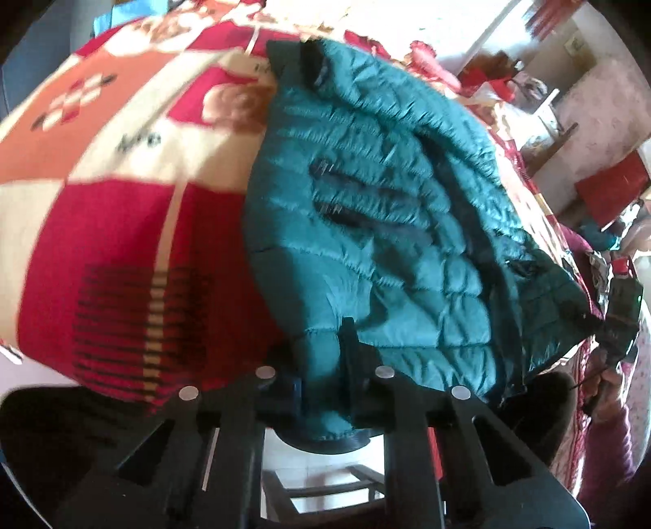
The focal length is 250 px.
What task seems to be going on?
Someone seems to be handling or folding a piece of clothing on a bed with grippers.
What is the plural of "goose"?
Geese
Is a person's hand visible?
Yes, at the right side.
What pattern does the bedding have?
It has a patchwork of red, orange and cream blocks with floral motifs.
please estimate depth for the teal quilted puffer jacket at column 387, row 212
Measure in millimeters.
204 millimetres
